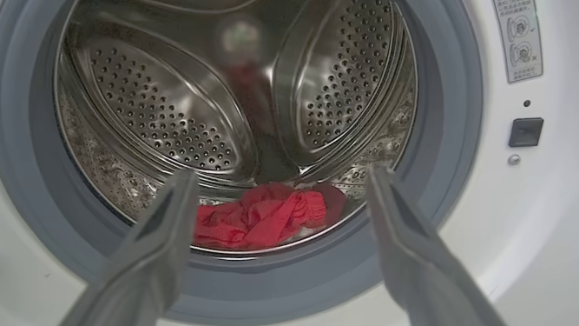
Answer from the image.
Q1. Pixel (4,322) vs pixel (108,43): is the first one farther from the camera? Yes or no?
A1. No

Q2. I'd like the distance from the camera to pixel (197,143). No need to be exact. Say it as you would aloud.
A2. Seven hundred twenty-six millimetres

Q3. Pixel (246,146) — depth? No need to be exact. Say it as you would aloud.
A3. Seven hundred twenty-seven millimetres

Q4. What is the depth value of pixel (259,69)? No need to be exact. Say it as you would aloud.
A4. Six hundred sixty-eight millimetres

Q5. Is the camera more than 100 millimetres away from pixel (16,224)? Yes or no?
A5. Yes

